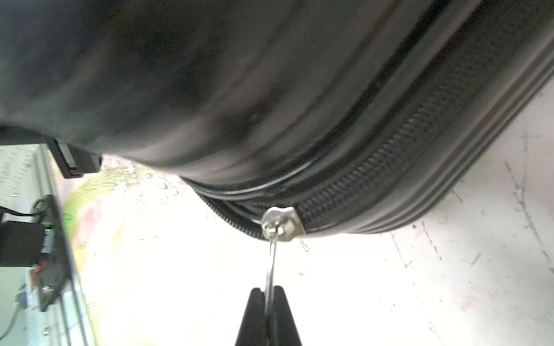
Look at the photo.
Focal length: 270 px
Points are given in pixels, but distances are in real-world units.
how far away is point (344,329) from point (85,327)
Roughly 336 mm in a straight line.

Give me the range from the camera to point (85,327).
Depth: 345 mm.

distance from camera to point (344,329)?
The camera is 188 mm from point (344,329).

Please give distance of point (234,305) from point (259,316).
approx 169 mm

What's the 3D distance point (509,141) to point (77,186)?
Around 563 mm, point to point.

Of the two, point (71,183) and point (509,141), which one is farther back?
Point (71,183), by depth.

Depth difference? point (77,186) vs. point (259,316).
It's 375 mm deeper.

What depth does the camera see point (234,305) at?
I'd estimate 235 mm.

